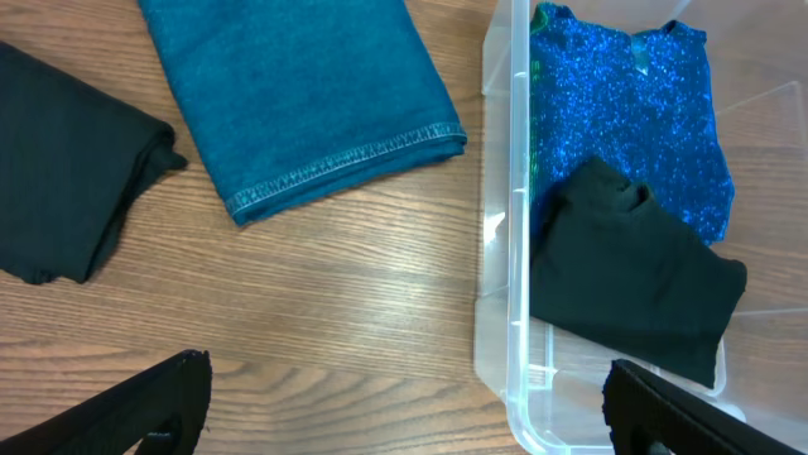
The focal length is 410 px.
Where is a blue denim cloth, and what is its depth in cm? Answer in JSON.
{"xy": [309, 90], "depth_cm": 33.3}
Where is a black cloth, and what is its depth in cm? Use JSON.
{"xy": [85, 147], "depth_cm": 31.2}
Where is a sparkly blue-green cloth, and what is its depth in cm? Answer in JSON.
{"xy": [621, 95], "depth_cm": 39.7}
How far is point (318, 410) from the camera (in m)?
0.338
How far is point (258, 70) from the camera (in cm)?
33.1
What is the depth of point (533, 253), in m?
0.350
